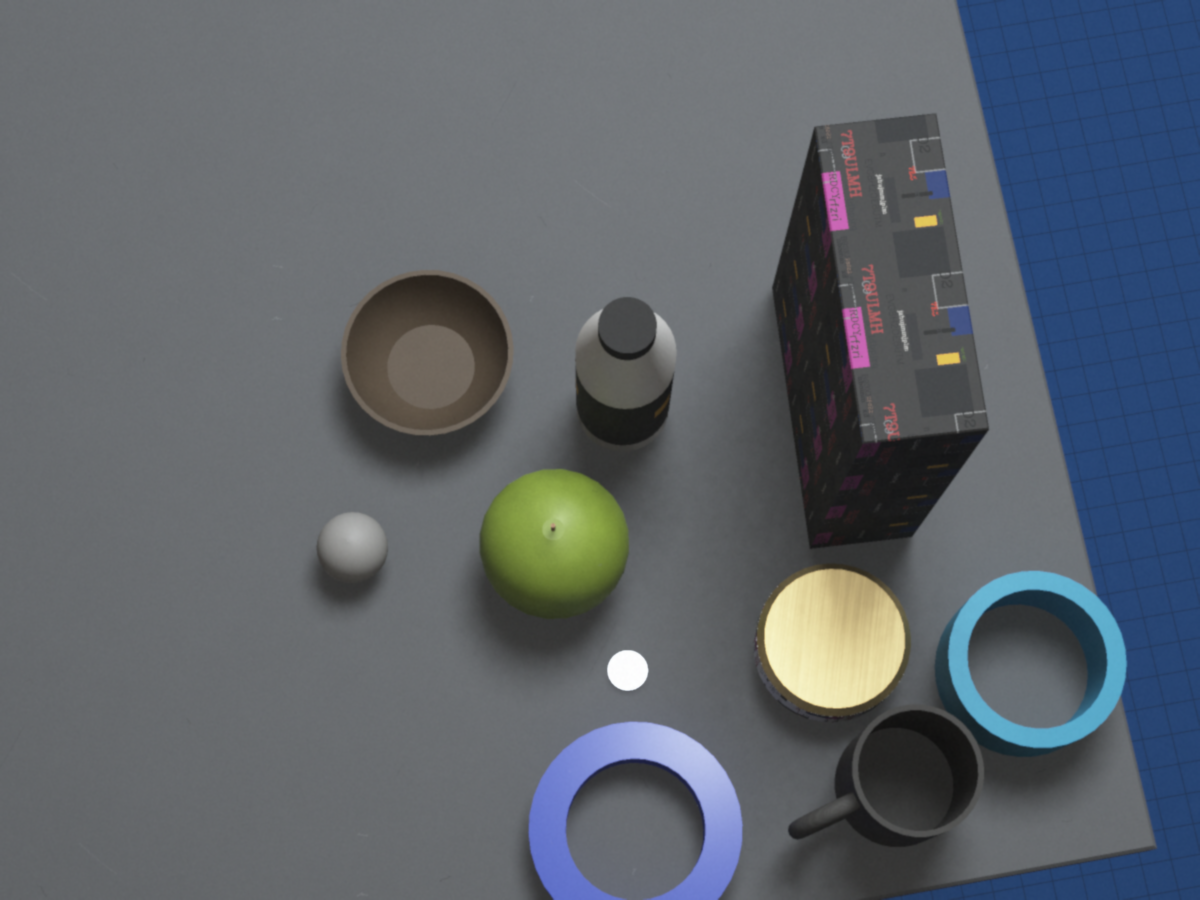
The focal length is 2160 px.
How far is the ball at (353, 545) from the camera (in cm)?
118.6
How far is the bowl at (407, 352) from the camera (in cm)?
122.5
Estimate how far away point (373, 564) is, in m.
1.20
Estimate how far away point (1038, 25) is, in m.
2.34
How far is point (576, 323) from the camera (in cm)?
126.5
